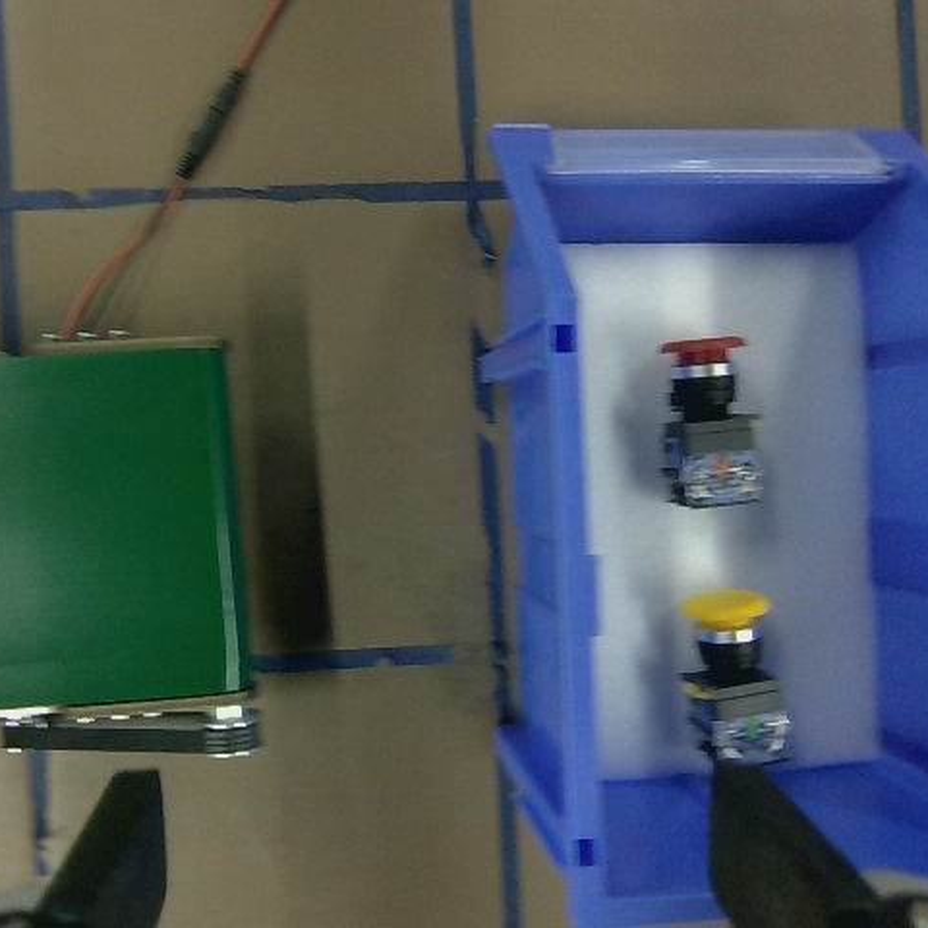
What is the remaining forward travel for the fingers to reach the yellow cap?

Around 0.251 meters.

lateral offset of the yellow cap from the gripper fingers?

0.151 meters to the right.

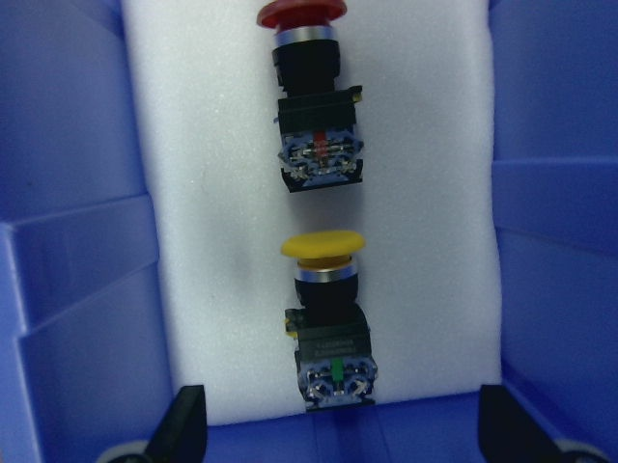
What is the remaining forward travel for the fingers to reach the yellow cap?

Around 0.019 meters.

lateral offset of the yellow cap from the gripper fingers?

0.009 meters to the left.

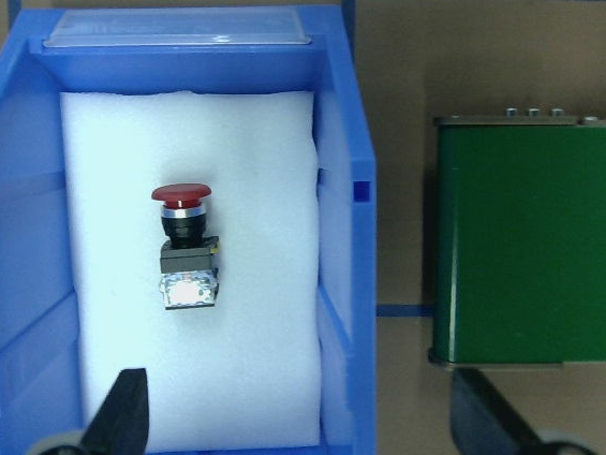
What is the remaining forward travel for the fingers to reach the red button?

Around 0.157 meters.

lateral offset of the red button from the gripper fingers?

0.066 meters to the left.

